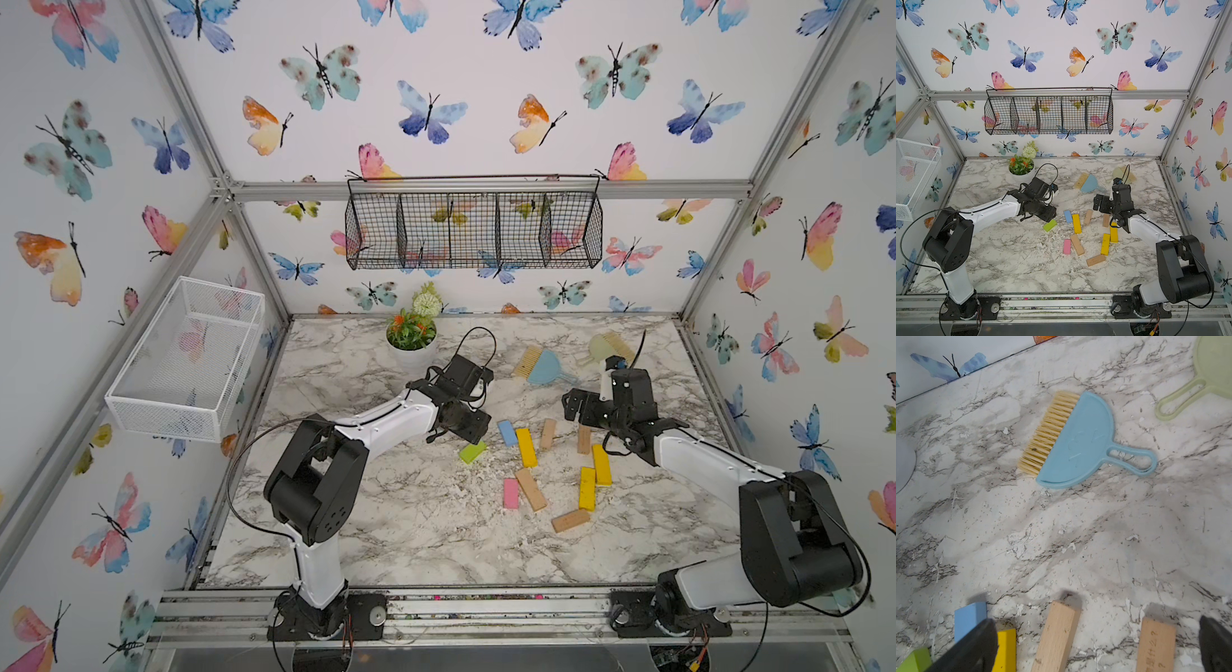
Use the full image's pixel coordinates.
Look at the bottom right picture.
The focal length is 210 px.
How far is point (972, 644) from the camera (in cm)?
7.8
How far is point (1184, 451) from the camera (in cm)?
20.3
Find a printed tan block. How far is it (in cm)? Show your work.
Pixel: (1153, 658)
Edges: (1137, 658), (1174, 663)
Span in pixels = √((1174 - 1137)² + (663 - 658)²) = 37 px
Physical span ≈ 2.6 cm
Distance from the camera = focal length · physical span / span in pixels = 210 · 2.6 / 37 = 14.8 cm
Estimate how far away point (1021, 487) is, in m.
0.26
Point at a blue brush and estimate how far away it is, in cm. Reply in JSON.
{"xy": [1075, 442], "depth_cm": 24.3}
